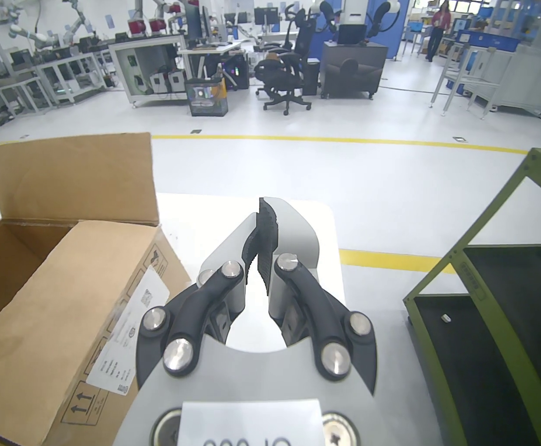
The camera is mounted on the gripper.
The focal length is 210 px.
* **real distance the green cart located at (470, 271) to the point at (147, 4):** 5.1 meters
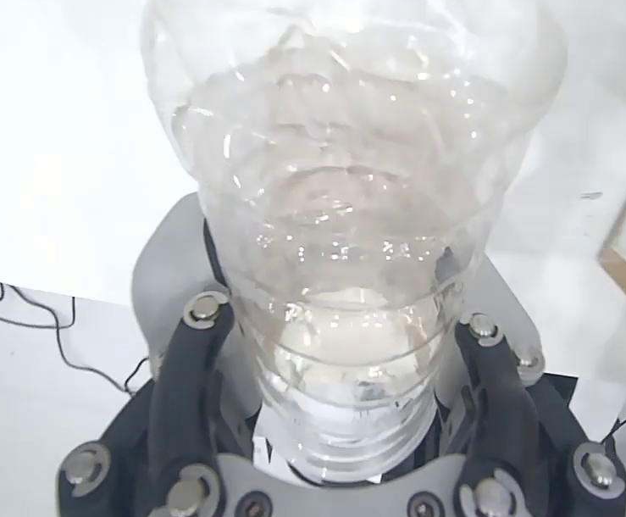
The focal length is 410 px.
* **real distance the floor located at (3, 408) to the white table located at (29, 30):** 1.6 meters
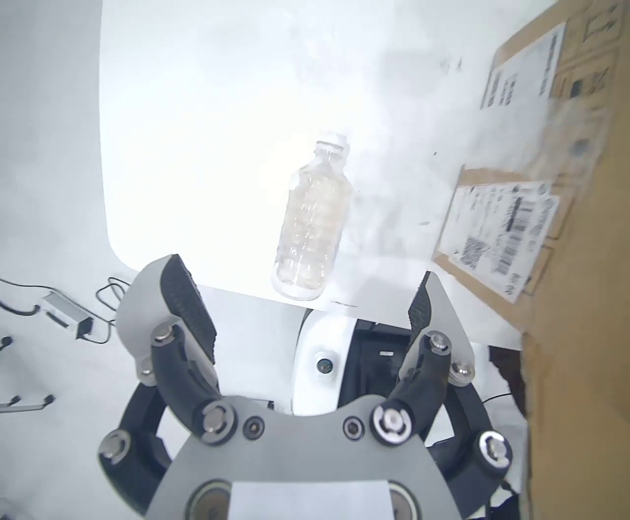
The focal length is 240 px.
* **real distance the point at (226, 339) to the point at (350, 255):** 1.0 meters
